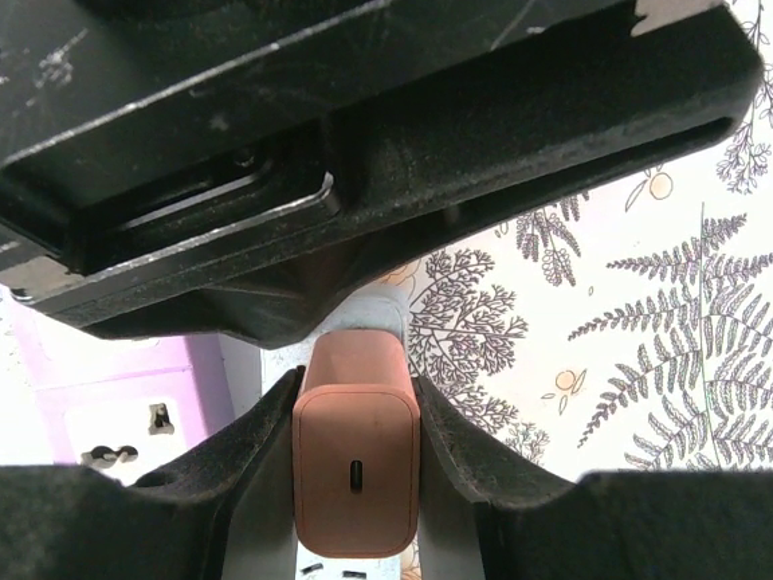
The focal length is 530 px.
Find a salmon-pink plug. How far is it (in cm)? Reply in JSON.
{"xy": [354, 453], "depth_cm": 11.1}
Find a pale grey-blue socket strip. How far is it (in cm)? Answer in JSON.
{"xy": [267, 560], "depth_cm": 8.1}
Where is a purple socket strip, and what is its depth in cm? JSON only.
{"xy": [134, 399], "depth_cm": 15.6}
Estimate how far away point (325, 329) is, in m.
0.152
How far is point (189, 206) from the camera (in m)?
0.069
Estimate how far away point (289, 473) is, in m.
0.105
